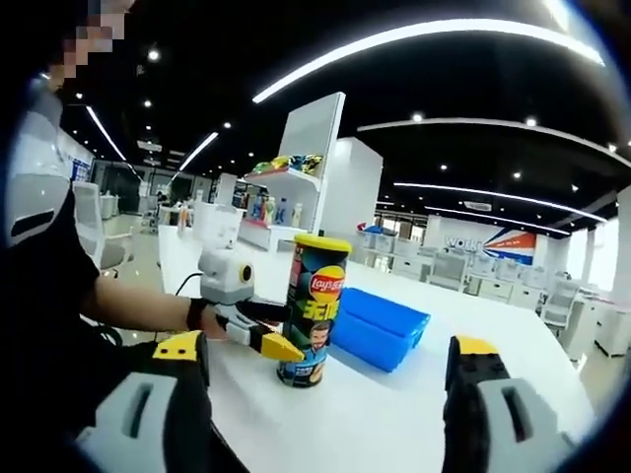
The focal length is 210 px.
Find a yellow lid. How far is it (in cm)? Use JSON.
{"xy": [306, 238], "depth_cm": 22.4}
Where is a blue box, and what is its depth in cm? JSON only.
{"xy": [376, 329], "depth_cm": 30.8}
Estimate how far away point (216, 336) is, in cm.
24.4
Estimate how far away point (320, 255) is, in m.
0.218
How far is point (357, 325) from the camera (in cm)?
33.3
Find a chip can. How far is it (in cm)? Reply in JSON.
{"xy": [318, 263], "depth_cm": 21.8}
